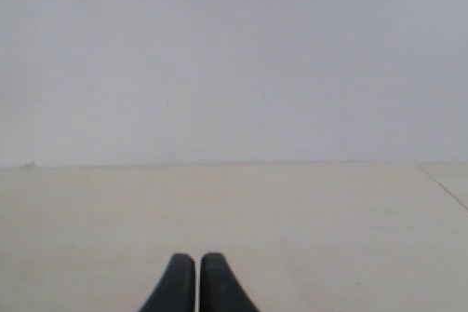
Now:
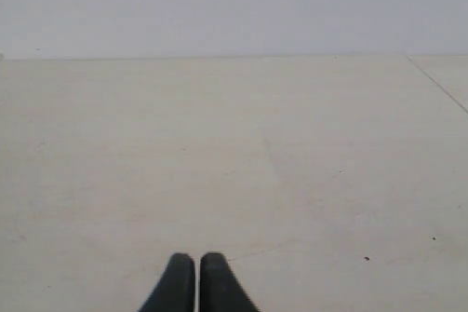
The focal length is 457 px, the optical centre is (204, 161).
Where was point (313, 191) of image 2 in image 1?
[330, 303]
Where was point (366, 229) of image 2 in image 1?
out of view
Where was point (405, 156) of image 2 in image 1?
[421, 268]
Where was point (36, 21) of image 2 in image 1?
[68, 133]
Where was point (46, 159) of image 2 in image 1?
[69, 267]
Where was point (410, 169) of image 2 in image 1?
[427, 282]
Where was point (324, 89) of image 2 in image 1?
[337, 197]
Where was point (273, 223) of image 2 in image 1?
out of view
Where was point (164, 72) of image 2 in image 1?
[183, 178]
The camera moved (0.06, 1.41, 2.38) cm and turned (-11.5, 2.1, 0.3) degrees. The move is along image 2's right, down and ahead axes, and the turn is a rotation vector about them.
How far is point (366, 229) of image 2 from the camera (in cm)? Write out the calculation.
Match in image 1: out of view, so can't triangulate
Depth by eye ≈ 35.8 cm
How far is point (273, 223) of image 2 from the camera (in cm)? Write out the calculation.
Match in image 1: out of view, so can't triangulate
Depth by eye ≈ 36.3 cm
